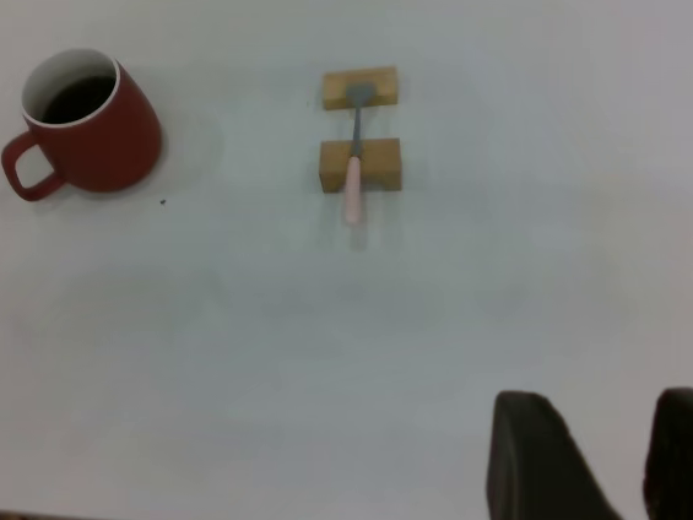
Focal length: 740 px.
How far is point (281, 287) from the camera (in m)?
0.544
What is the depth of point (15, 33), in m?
0.719
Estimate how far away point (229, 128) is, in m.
0.626
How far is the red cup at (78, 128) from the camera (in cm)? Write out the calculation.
Real size ≈ 10.7 cm
Edges: (69, 51), (86, 189)
Size in the image = √((86 − 69)² + (189 − 51)²) = 139 px
Distance from the camera = focal length × real size / size in the image = 740 × 10.7 / 139 = 57.0 cm
